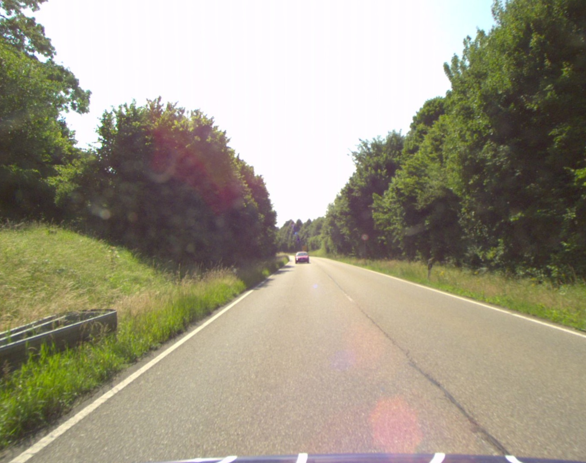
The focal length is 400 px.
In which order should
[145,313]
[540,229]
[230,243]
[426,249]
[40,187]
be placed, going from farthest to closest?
1. [230,243]
2. [40,187]
3. [426,249]
4. [540,229]
5. [145,313]

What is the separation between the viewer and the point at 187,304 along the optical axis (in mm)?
9057

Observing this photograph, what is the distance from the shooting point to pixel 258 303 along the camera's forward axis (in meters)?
13.0

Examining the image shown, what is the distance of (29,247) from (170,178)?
1003 cm

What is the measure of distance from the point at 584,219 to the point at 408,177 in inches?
537

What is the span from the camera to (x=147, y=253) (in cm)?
2093

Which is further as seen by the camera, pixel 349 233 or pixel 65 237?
pixel 349 233

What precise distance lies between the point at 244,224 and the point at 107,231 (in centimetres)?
1882

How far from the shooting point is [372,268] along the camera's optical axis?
2884 centimetres

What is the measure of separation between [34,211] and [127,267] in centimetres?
2442

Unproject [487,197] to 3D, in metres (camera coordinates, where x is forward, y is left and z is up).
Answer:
(16.12, -7.79, 1.33)

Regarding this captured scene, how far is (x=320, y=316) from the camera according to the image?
1002 cm

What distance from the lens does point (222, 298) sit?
1232cm

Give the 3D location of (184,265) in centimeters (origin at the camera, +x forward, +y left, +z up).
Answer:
(2090, 560, -179)

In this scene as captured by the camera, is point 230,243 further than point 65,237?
Yes

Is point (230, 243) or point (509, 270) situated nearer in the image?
point (509, 270)

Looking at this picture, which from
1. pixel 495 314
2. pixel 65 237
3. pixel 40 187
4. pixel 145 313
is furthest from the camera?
pixel 40 187

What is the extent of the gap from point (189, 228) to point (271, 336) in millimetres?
15318

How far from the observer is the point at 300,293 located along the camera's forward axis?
1523 centimetres

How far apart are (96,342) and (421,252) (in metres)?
22.0

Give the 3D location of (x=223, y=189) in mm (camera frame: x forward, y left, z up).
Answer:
(26853, 4555, 2677)

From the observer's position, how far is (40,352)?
4.64 m

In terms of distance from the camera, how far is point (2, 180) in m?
23.9
